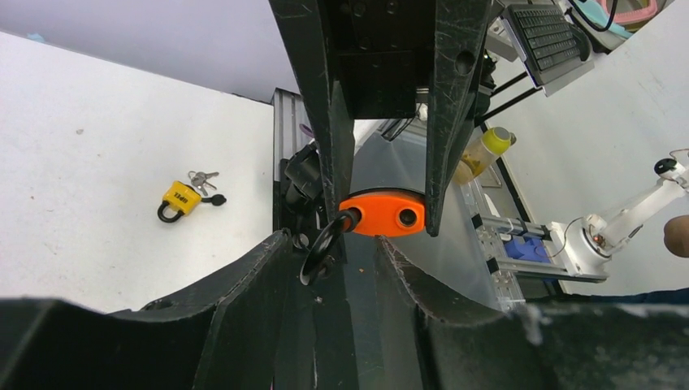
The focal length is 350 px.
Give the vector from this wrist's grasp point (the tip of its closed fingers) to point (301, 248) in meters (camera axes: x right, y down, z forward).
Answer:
(-0.067, 0.067, 0.459)

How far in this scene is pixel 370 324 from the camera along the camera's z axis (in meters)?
0.60

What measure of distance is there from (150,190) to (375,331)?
43.4cm

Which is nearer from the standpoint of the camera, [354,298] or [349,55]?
[349,55]

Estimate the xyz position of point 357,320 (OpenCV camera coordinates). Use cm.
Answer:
(2.6, 20.4, 59.1)

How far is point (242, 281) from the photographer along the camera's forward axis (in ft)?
0.30

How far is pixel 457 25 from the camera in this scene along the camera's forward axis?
0.453 feet

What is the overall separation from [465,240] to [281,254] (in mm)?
787

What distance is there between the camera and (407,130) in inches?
38.36

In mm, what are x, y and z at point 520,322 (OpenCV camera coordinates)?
(16, 11, 32)

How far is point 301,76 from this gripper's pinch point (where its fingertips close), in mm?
75

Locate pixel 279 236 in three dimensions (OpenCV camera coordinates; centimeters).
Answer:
(-2.4, 1.4, 13.5)

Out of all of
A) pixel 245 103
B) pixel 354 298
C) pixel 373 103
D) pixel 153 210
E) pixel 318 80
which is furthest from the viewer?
pixel 245 103

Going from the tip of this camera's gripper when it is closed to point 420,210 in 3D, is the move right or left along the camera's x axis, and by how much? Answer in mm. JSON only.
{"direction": "right", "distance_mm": 41}

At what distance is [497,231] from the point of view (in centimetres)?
88.7

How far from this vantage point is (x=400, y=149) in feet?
3.01

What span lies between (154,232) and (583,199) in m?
2.34

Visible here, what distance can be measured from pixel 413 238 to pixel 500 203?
6.363 ft

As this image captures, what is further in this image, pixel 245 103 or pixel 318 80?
pixel 245 103

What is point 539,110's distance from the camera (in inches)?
96.79

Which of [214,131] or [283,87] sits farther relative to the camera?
[283,87]

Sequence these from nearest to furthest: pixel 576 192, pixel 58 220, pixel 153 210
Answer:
pixel 58 220
pixel 153 210
pixel 576 192

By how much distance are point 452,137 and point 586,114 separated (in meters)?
2.53

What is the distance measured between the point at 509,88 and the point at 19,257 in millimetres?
2080

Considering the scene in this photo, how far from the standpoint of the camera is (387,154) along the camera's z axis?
88.0cm

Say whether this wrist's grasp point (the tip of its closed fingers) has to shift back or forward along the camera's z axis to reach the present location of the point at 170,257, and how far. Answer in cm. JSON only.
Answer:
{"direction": "forward", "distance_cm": 36.4}

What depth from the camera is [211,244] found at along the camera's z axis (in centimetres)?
55.3
